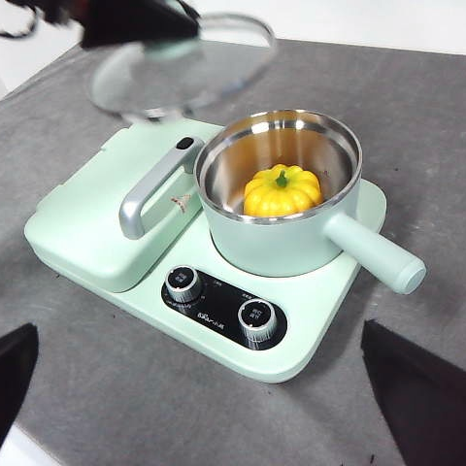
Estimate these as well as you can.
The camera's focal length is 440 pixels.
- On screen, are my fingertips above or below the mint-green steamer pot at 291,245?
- In the picture, the fingertips are below the mint-green steamer pot at 291,245.
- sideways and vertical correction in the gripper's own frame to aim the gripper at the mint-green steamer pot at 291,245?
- Move 82 millimeters right and 80 millimeters down.
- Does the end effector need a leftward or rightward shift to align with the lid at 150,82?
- Left, judging by the image.
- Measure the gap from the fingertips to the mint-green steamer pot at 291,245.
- Roughly 279 millimeters.
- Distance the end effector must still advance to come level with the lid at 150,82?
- Around 263 millimeters to go.
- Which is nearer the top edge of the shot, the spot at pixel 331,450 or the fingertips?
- The fingertips are closer to the top edge than the spot at pixel 331,450.
